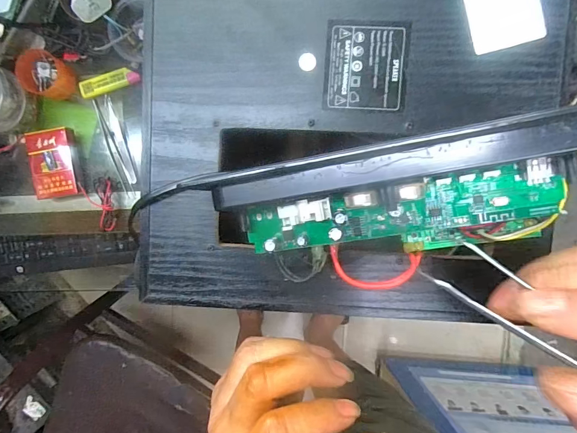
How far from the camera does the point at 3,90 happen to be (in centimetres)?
40.9

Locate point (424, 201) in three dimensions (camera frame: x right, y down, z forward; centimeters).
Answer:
(6.8, -0.8, 19.7)

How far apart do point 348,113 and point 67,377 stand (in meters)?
0.922

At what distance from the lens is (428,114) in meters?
0.231

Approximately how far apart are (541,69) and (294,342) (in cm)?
21.7

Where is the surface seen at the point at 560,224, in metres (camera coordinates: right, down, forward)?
(1.060, 0.032, 1.579)

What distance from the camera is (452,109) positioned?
0.759ft

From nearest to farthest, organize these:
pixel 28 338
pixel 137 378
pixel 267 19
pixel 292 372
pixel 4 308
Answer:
pixel 292 372, pixel 267 19, pixel 137 378, pixel 4 308, pixel 28 338

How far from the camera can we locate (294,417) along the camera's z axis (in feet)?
0.619

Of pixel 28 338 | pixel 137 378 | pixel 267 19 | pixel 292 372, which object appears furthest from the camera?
pixel 28 338

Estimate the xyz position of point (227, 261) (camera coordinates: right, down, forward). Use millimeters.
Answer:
(-40, 29, 235)

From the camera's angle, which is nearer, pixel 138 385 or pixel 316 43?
pixel 316 43

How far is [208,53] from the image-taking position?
0.739 feet

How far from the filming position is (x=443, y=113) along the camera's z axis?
23.1 cm

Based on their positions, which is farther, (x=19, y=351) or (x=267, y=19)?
(x=19, y=351)

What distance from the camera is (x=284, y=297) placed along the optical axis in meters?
0.239

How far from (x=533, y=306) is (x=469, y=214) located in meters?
0.057

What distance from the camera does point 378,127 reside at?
232 millimetres

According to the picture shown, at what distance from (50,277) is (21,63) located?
3.397ft

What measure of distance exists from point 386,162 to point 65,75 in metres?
0.464

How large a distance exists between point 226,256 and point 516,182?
0.160m

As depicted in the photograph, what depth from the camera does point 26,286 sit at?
3.628 feet
